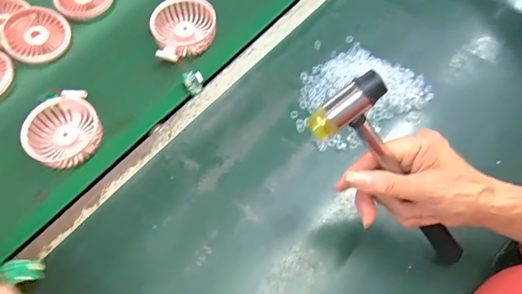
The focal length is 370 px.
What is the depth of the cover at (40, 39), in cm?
53.4
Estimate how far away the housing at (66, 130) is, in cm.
46.5
